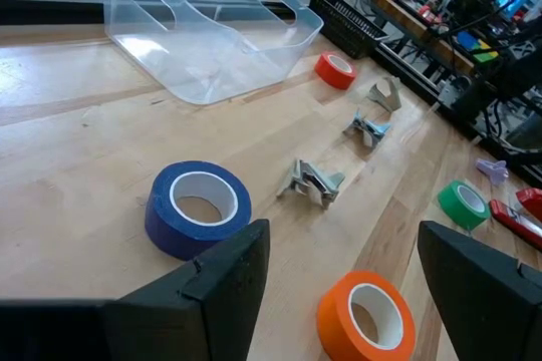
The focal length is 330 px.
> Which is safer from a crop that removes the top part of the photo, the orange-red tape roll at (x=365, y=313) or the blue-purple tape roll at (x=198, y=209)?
the orange-red tape roll
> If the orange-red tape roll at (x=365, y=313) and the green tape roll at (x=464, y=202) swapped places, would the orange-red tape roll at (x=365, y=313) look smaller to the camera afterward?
yes
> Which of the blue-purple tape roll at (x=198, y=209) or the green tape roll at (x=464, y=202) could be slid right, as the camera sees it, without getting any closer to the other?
the green tape roll
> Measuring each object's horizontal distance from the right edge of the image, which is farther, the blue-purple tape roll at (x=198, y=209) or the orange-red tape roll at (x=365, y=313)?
the blue-purple tape roll
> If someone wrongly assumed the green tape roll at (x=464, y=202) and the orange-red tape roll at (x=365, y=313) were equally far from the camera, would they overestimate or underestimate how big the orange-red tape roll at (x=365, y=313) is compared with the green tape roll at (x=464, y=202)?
overestimate
